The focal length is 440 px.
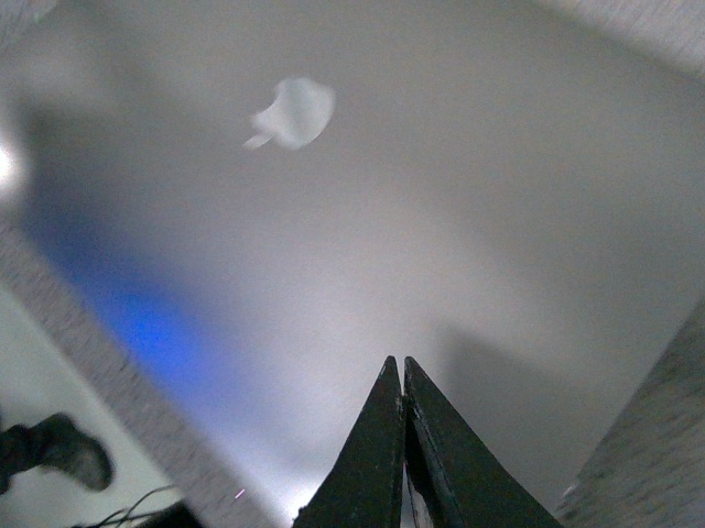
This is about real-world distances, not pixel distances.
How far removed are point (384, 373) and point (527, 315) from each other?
0.071m

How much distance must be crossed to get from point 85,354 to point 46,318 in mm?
36

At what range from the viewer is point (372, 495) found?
6.1cm

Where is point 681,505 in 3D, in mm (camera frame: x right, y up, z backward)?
(113, -81, -150)

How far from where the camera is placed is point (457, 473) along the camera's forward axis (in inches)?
2.60

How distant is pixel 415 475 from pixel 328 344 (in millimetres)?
72

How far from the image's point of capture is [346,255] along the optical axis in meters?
0.158

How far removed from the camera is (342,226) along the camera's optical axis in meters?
0.162

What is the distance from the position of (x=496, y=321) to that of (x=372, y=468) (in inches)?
3.48

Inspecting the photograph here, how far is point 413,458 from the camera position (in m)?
0.084

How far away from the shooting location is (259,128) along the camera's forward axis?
0.190 meters

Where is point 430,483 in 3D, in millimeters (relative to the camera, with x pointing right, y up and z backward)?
(13, -37, -75)

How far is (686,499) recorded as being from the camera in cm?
14.9

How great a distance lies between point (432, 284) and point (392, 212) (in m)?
0.030

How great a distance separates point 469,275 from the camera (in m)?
0.147

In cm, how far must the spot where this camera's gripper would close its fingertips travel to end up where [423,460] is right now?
2.6

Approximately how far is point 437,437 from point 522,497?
15mm

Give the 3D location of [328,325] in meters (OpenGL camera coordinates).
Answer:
(-0.008, -0.019, -0.152)

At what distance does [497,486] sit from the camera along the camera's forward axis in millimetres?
64

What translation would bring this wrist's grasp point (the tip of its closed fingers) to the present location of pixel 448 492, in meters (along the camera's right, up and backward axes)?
(0.006, -0.011, 0.035)
